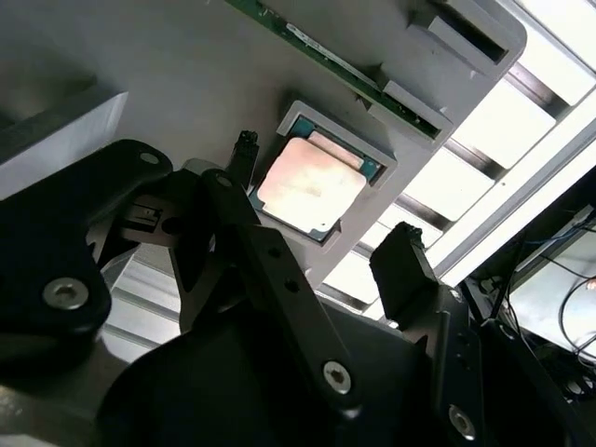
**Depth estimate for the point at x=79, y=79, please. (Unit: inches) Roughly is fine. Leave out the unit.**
7

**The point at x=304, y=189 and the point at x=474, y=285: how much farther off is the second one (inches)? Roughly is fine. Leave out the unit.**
45

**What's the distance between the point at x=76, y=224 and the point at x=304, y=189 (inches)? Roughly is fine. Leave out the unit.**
5

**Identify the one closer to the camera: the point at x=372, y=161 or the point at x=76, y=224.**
point at x=76, y=224

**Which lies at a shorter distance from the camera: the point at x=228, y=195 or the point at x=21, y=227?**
point at x=21, y=227

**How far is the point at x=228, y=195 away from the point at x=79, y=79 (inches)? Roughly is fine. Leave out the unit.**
5

